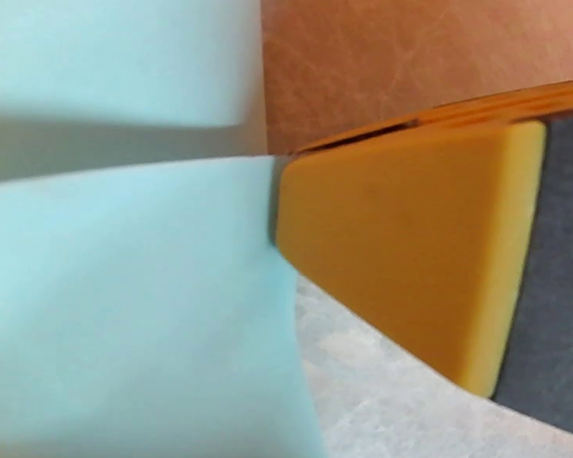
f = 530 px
Prompt: How far is point 199,153 from where the picture was taken in m?
Response: 0.089 m

Prompt: How far is point 390,169 from where the picture was taken in m?
Response: 0.065 m

Prompt: How far is point 187,317 from where the picture was taken in m?
Response: 0.080 m

Prompt: How far is point 12,234 from where the picture was taken in m?
Response: 0.061 m

Prompt: How far is point 398,76 from where the picture was taken in m?
Response: 0.129 m

Prompt: How far is point 77,277 from where the picture was taken in m?
Response: 0.068 m

Prompt: Is point 24,59 out past 0.092 m from the camera? Yes or no?
Response: no

